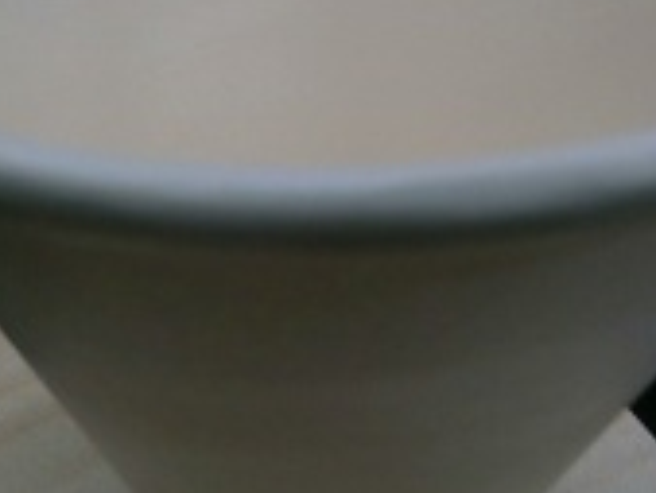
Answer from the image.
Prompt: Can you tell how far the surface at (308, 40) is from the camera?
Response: It's roughly 11.1 cm from the lens.

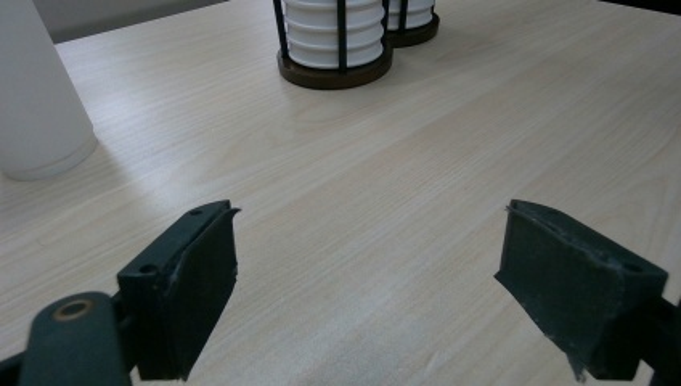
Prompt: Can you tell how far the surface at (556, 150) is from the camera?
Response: It's roughly 22.6 cm from the lens.

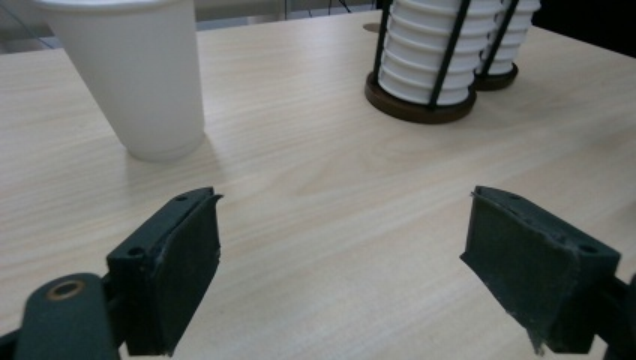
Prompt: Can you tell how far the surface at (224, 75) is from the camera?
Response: It's roughly 35.1 cm from the lens.

